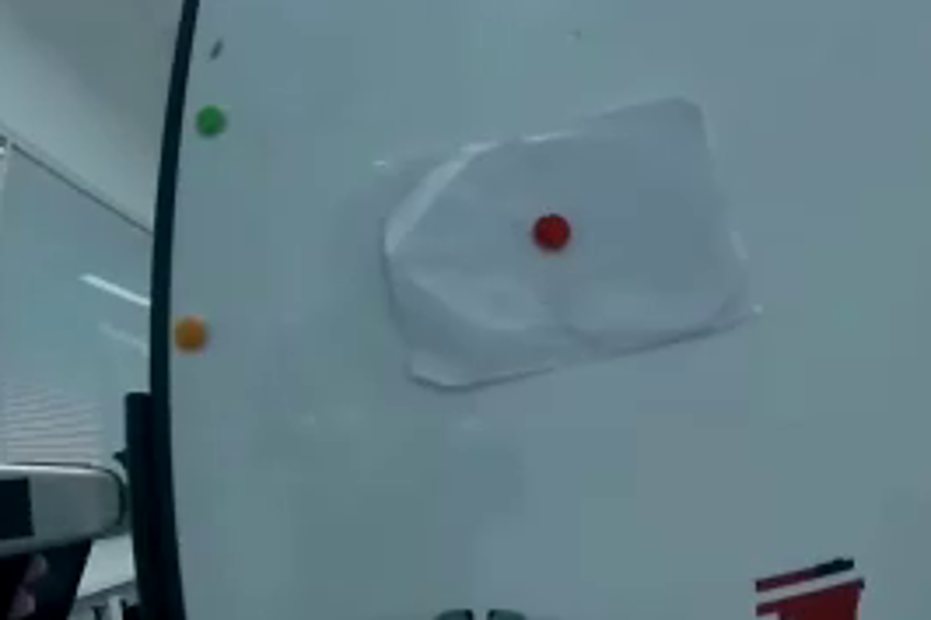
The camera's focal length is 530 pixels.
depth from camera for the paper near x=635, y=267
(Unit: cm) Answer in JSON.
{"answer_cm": 42.3}
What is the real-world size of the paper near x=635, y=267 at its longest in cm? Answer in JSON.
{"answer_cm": 29.6}
